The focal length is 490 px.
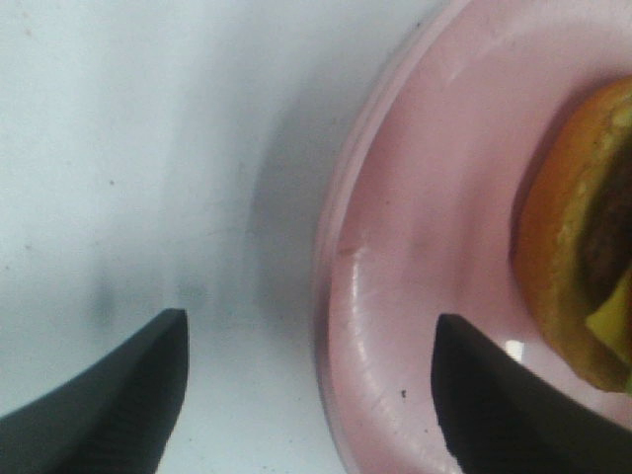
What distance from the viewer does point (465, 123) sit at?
14.3 cm

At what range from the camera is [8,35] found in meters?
0.11

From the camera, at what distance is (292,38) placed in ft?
0.43

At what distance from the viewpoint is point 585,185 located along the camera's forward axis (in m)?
0.14

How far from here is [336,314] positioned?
0.456 feet

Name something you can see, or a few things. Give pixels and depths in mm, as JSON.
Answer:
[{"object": "plate", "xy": [415, 248], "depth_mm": 144}, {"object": "burger", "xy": [578, 248], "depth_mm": 134}]

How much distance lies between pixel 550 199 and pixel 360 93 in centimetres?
6.2

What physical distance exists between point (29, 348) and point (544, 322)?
0.13m

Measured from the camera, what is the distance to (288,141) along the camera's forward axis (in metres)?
0.14

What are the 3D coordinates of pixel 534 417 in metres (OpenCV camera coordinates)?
(0.034, 0.031, 0.079)

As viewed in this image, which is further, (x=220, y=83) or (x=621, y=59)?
(x=621, y=59)

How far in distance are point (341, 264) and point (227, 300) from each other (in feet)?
0.11

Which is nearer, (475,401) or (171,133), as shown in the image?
(475,401)

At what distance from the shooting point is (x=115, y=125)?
119 millimetres

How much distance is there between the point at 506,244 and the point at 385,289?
4.2 cm

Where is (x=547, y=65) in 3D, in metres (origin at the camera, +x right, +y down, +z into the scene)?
(0.069, -0.046, 0.149)

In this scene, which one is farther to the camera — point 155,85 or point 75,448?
point 155,85

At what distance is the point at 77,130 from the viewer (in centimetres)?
11.7
